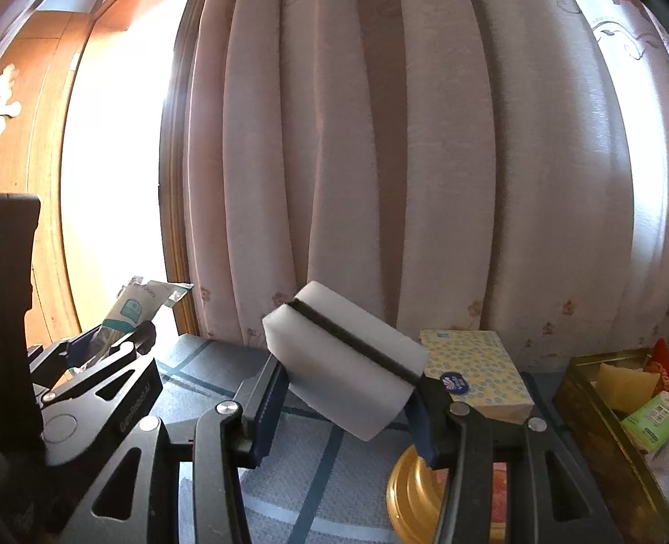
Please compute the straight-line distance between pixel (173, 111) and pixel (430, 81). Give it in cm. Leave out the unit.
37.9
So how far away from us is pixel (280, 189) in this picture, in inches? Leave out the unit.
10.9
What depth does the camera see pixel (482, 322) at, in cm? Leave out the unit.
28.0
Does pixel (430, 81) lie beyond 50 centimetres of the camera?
nope
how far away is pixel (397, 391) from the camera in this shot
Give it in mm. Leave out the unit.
83
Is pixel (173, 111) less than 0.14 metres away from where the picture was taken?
nope
